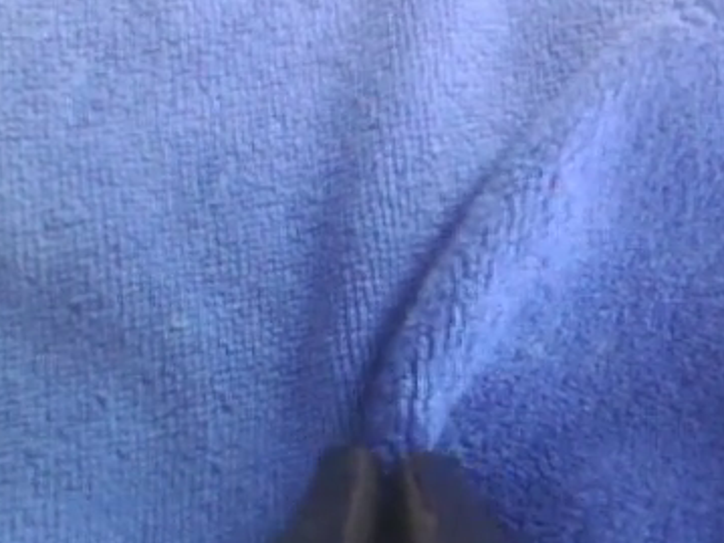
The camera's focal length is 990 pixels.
Need the farther of the surface at column 432, row 535 and the towel at column 45, row 227 from the camera. Answer in a sentence.

I'd go with the towel at column 45, row 227.

How far back from the lens is the surface at column 359, row 374? Tell me briefly.

12.8 centimetres, roughly.

How far away from the viewer does the surface at column 416, row 95 sit? Tell me briefly.

Roughly 13.8 centimetres.

How much distance lies between the surface at column 164, row 188 and the towel at column 45, row 227, point to point? Tell me briefly.

Roughly 1.5 centimetres.

Estimate the true distance between the surface at column 416, row 95 and the surface at column 432, row 535. Tell me briefly.

approx 6.6 centimetres

What's the camera depth reading for the surface at column 446, row 65? Answer in a sentence.

That's 14.0 centimetres.

